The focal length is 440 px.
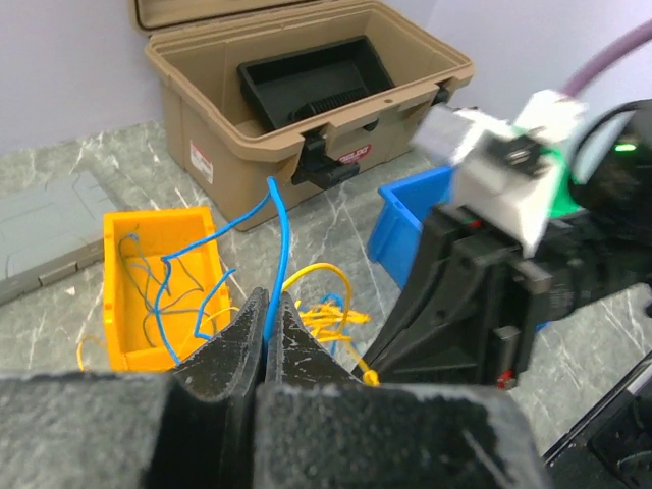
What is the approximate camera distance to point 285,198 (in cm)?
60.4

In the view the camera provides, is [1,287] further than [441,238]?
Yes

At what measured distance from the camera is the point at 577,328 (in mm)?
643

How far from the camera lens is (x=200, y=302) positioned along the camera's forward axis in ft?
1.715

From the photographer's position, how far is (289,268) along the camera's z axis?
0.591 metres

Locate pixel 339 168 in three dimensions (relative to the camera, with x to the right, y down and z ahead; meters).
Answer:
(0.015, -0.086, 0.503)

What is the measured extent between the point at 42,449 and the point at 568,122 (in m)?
0.224

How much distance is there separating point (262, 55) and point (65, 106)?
299 mm

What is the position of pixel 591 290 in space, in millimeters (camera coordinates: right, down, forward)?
(149, 26, 257)

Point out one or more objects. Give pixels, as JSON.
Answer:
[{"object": "blue wire", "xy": [284, 246]}]

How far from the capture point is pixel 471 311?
0.787ft

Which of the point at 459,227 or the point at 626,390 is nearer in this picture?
the point at 459,227

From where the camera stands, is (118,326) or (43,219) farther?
(43,219)

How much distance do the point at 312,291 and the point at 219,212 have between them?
178mm

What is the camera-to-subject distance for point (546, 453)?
514 millimetres

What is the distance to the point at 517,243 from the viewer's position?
0.226 metres

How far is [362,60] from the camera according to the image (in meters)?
0.807

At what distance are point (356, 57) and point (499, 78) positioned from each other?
28.9 cm
